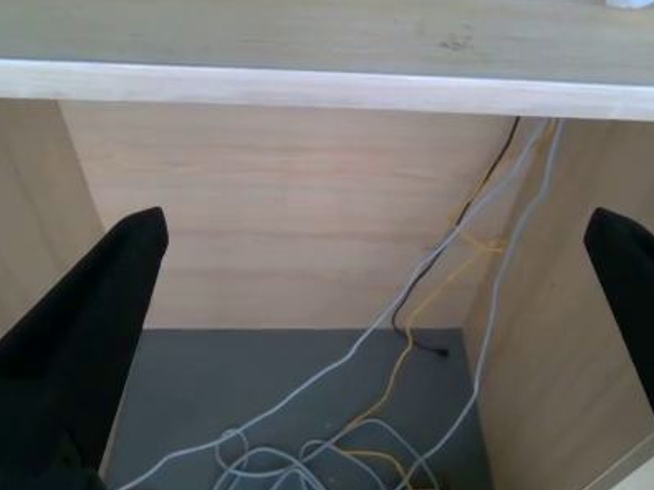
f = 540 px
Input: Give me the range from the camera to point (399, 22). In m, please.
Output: Approximately 0.269 meters.
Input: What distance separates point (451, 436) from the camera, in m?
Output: It's about 1.143 meters away.
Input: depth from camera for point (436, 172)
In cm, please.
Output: 95.3 centimeters from the camera.
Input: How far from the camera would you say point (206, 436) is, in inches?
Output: Point (206, 436) sits about 44.7 inches away.
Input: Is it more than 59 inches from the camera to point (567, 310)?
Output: No.
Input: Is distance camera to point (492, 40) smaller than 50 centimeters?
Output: Yes.
